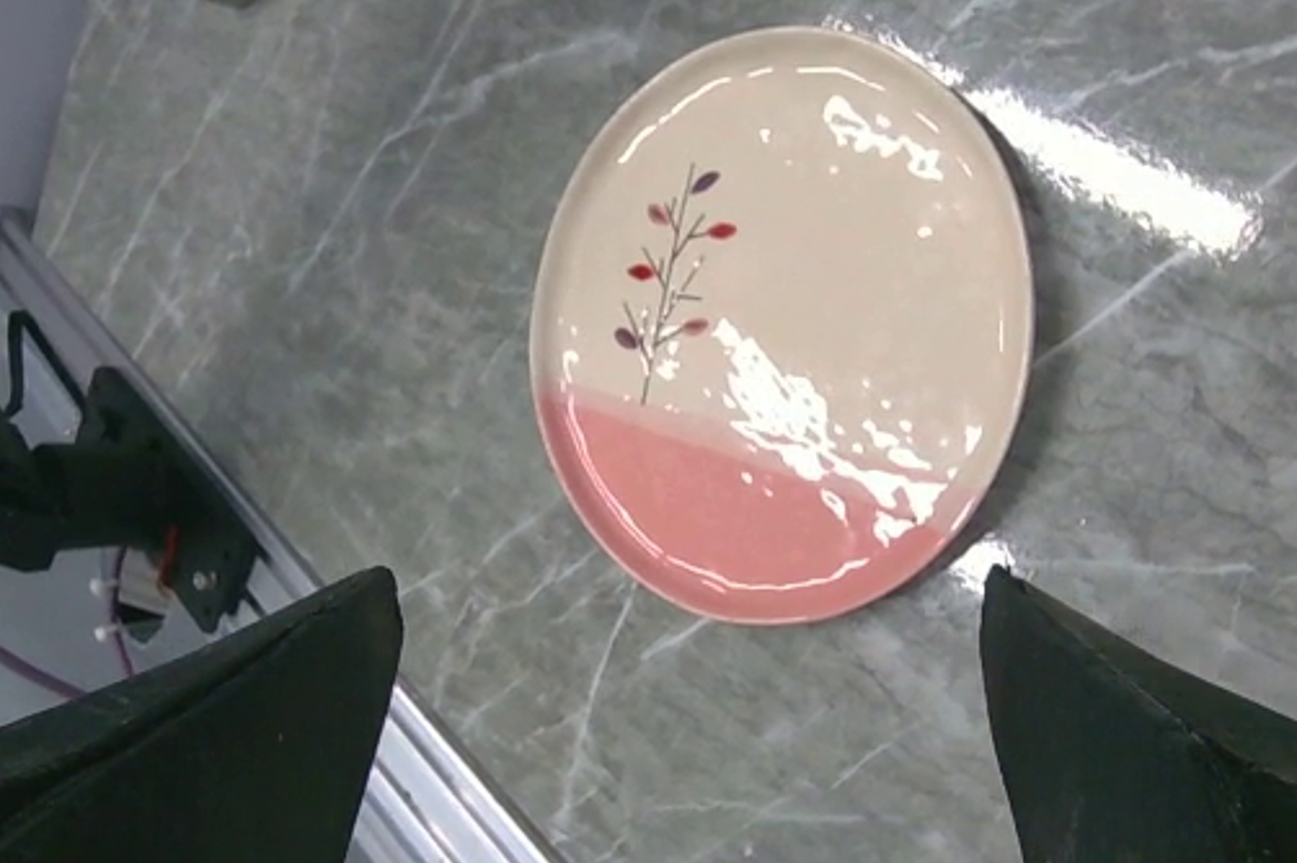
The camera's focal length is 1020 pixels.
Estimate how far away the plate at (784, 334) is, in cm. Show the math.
True size ~ 20.6 cm
Opposite edges: (781, 29), (781, 621)
Size in the image = 621 - 29 = 592 px
Depth = focal length * true size / size in the image = 1020 * 20.6 / 592 = 35.5 cm
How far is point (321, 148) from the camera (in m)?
0.523
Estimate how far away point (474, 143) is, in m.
0.458
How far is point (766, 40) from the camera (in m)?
0.355
